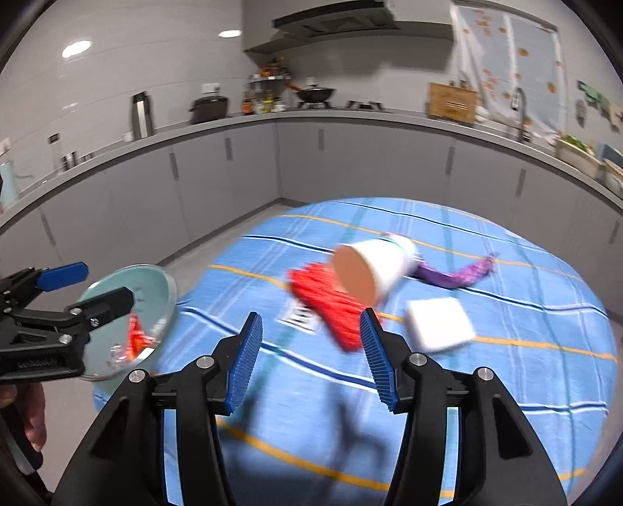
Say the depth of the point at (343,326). Around 196 millimetres.
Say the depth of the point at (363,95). Around 1594 millimetres.
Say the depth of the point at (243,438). Around 123 millimetres.
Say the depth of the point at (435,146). Around 1066 millimetres.
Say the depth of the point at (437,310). Around 197 millimetres.
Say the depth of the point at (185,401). Around 55 millimetres.
